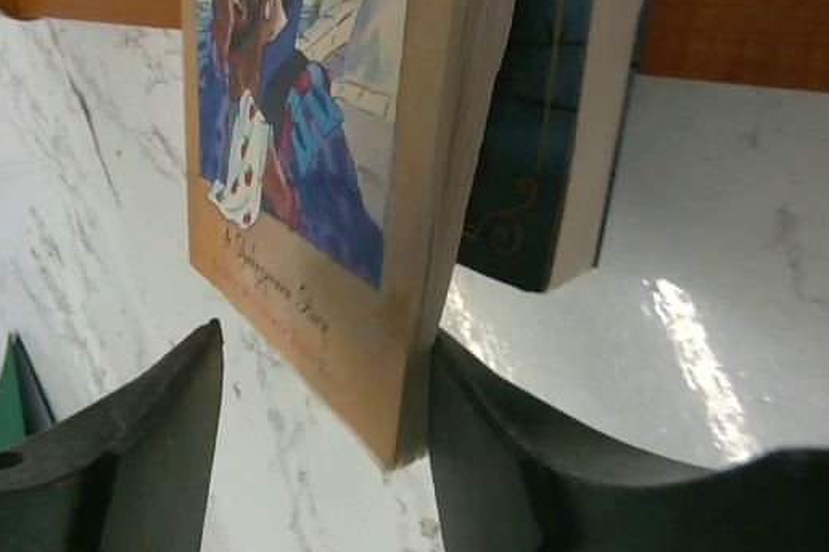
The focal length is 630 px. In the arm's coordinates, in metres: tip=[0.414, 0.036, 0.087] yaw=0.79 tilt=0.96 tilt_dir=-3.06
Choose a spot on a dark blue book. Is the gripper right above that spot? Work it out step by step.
Dark blue book: pixel (541, 107)
Spot straight below the gripper: (335, 334)
Gap right in the picture ≈ 0.040 m
Gap up in the picture ≈ 0.055 m
Picture right, in the arm's axes = (cos(yaw), sin(yaw)) = (cos(0.79), sin(0.79)) = (0.704, 0.710)
Picture up, in the arm's axes = (-sin(yaw), cos(yaw)) = (-0.710, 0.704)
Move = gap right × picture right + gap up × picture up = 0.040 × (0.704, 0.710) + 0.055 × (-0.710, 0.704) = (-0.011, 0.067) m
Goal = tip + move = (0.414, 0.036) + (-0.011, 0.067) = (0.403, 0.103) m
Distance to move = √((-0.011)² + 0.067²) = 0.068 m
Lined up (within 0.02 m)? 0.068 ≥ 0.02, so no
